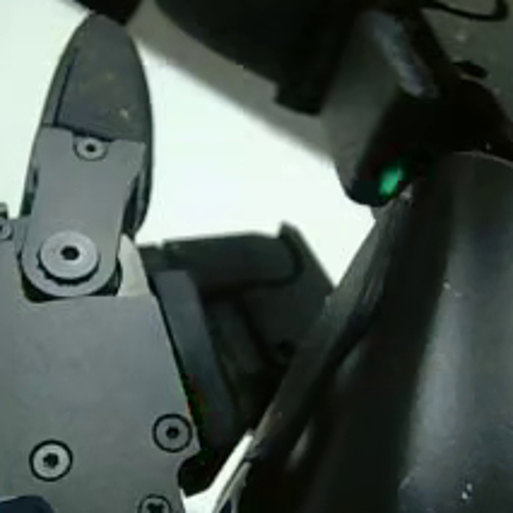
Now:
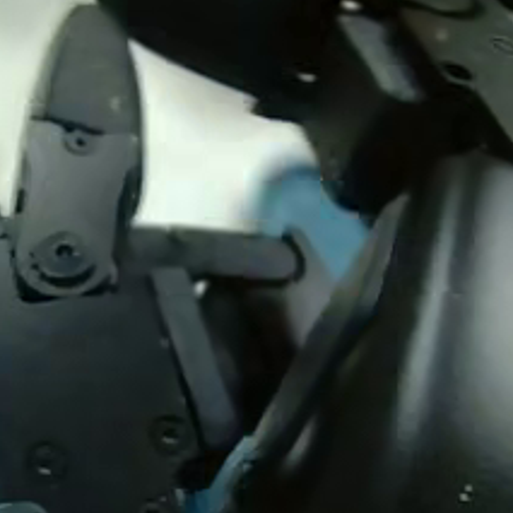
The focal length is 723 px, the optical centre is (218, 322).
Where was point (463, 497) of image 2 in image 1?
on the gripper
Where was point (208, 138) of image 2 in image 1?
out of view
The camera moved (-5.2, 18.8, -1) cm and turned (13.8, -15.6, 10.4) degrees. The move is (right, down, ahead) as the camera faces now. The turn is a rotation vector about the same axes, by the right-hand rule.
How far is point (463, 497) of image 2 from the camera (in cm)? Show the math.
Same point in image 1: it moves with the camera, so can't triangulate
Depth: about 5.7 cm
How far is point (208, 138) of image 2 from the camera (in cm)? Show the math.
Same point in image 1: out of view, so can't triangulate
Depth: about 26.8 cm
